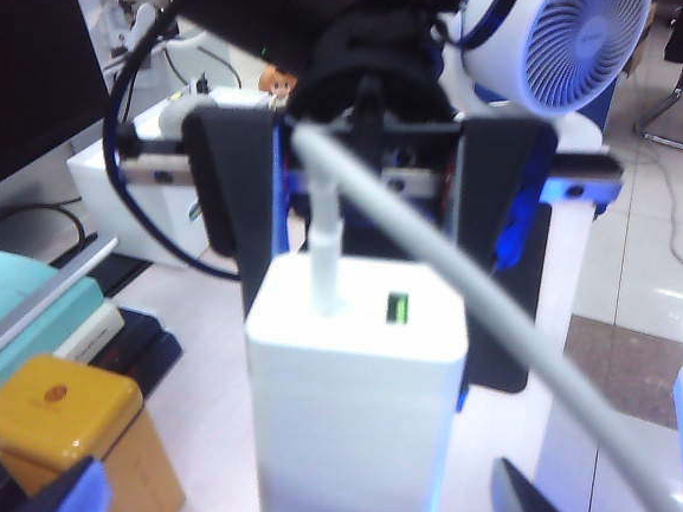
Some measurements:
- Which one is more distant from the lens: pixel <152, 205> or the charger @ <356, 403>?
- Pixel <152, 205>
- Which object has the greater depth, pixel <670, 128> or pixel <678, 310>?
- Pixel <670, 128>
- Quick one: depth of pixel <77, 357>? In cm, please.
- About 44.0 cm
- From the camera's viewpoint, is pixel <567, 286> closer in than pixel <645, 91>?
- Yes
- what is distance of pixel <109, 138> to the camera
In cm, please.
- About 18.4 cm
